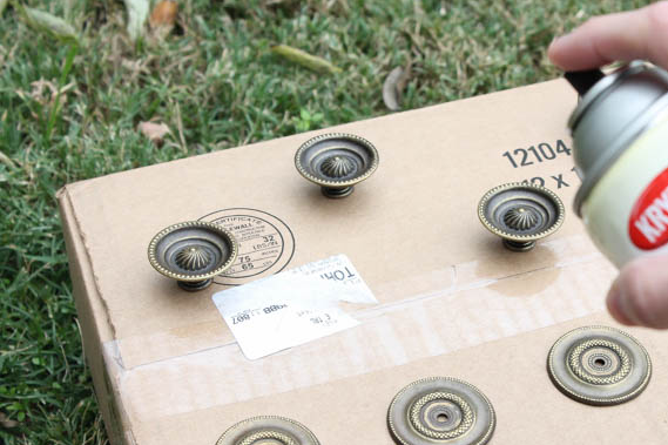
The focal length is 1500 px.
Q1. Where along the depth axis is the white shipping label located at (292, 305), counting from the camera?
A1. 86.9 cm

Q2. I'm wondering how far the white shipping label located at (292, 305) is from the spot at pixel (457, 364).
A2. 10.5 cm

Q3. Is it the case that the spot at pixel (457, 364) lies farther from the camera than the spot at pixel (494, 149)?
A3. no

Q4. Which is the closer of the two, the spot at pixel (9, 322) or the spot at pixel (292, 329)?
A4. the spot at pixel (292, 329)

Q5. How far is the spot at pixel (292, 329) from the spot at pixel (9, 322)?
A5. 31.4 cm

